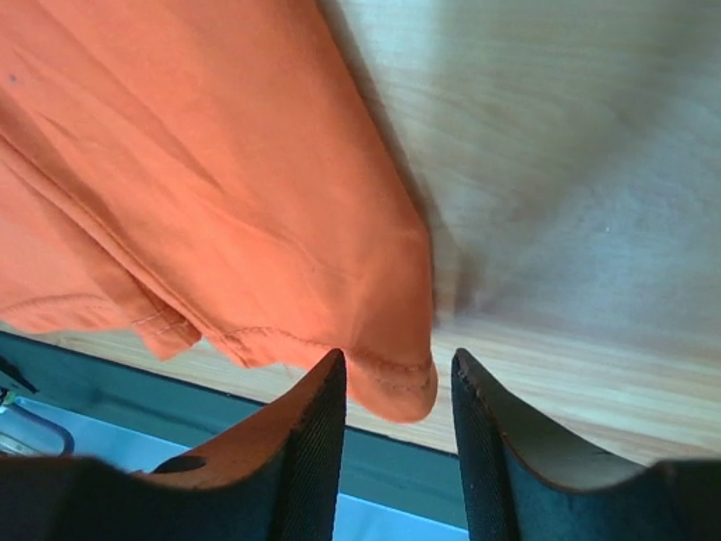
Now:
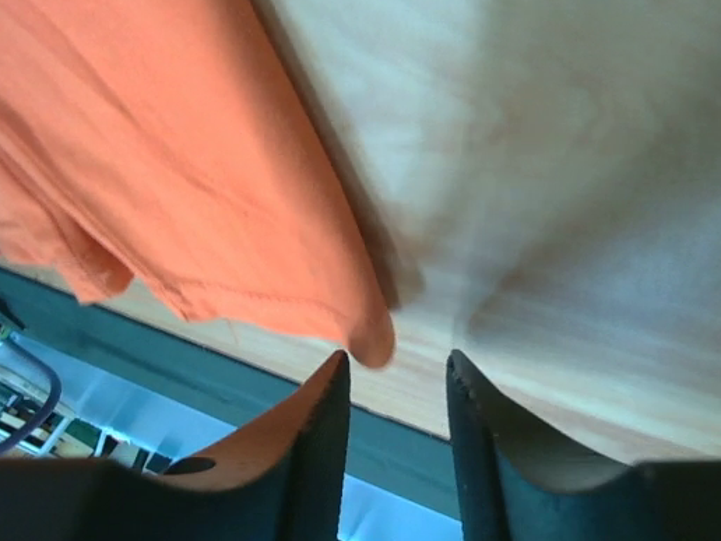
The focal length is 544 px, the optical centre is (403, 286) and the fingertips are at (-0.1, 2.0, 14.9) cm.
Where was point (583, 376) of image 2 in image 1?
[586, 389]
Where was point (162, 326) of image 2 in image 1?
[185, 378]
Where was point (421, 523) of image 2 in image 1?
[436, 539]
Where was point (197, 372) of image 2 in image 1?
[218, 418]
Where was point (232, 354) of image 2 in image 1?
[258, 398]
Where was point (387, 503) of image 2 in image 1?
[404, 523]
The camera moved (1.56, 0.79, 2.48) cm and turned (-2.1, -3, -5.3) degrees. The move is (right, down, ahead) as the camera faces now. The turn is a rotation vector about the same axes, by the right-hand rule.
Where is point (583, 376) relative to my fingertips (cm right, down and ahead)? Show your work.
Same point in image 1: (586, 389)
Lens distortion: small
With the camera's turn undone = (586, 389) rotated by (2.1, 3, 5.3) degrees = (607, 388)
Parallax in x = 607 - 583 = 24 px
Pixels from centre = 607 - 403 = 204 px
Depth = (focal length · move right - pixels from centre · move ahead) / parallax = (544 · 1.56 - 204 · 2.48) / 24 = (848.64 - 505.92) / 24 = 342.72 / 24 = 14.3 cm
Right of the camera = (x - centre x) · depth / focal length = (583 - 403) · 14.3 / 544 = 4.7 cm
Down from the camera = (y - centre y) · depth / focal length = (376 - 286) · 14.3 / 544 = 2.4 cm
From the fingertips = (right, down, depth) - fingertips = (4.7, 2.4, 14.3) - (-0.1, 2.0, 14.9) = (4.8, 0.4, -0.6) cm
Between the fingers? maybe
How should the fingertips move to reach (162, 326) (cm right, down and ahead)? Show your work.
Same point in image 1: (185, 378)
Lens distortion: small
With the camera's turn undone = (185, 378) rotated by (2.1, 3, 5.3) degrees = (212, 337)
Parallax in x = 212 - 162 = 50 px
Pixels from centre = 212 - 403 = -191 px
Depth = (focal length · move right - pixels from centre · move ahead) / parallax = (544 · 1.56 - (-191) · 2.48) / 50 = (848.64 - (-473.68)) / 50 = 1322.32 / 50 = 26.4 cm
Right of the camera = (x - centre x) · depth / focal length = (162 - 403) · 26.4 / 544 = -11.7 cm
Down from the camera = (y - centre y) · depth / focal length = (326 - 286) · 26.4 / 544 = 1.9 cm
From the fingertips = (right, down, depth) - fingertips = (-11.7, 1.9, 26.4) - (-0.1, 2.0, 14.9) = (-11.6, -0.1, 11.5) cm
Between the fingers? no
